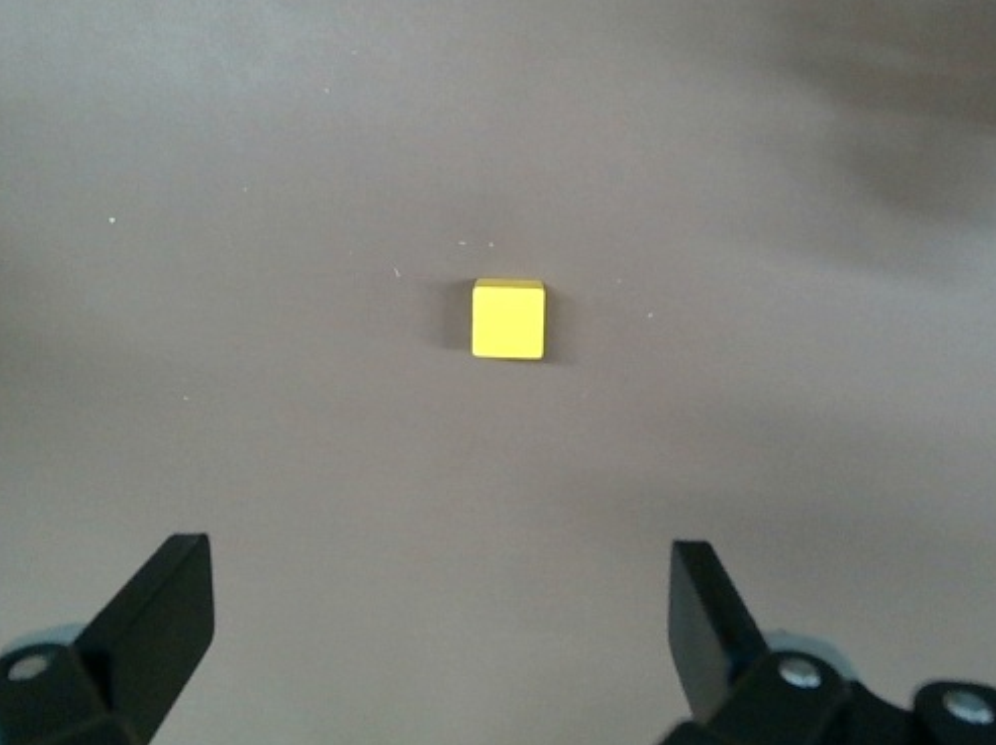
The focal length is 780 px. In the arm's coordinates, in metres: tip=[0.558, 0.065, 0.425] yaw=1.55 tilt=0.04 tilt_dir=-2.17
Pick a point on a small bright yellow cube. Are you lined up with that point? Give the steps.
Small bright yellow cube: pixel (506, 303)
Spot straight below the gripper: (496, 309)
Error right in the image ≈ 0.007 m
Error up in the image ≈ 0.004 m
Image right, in the arm's axes = (cos(yaw), sin(yaw)) = (cos(1.55), sin(1.55)) = (0.021, 1.000)
Image up, in the arm's axes = (-sin(yaw), cos(yaw)) = (-1.000, 0.021)
Move = error right × image right + error up × image up = 0.007 × (0.021, 1.000) + 0.004 × (-1.000, 0.021) = (-0.004, 0.007) m
New position = tip + move = (0.558, 0.065) + (-0.004, 0.007) = (0.554, 0.072) m
Length of the move = √((-0.004)² + 0.007²) = 0.008 m
Lined up (within 0.02 m)? 0.008 < 0.02, so yes
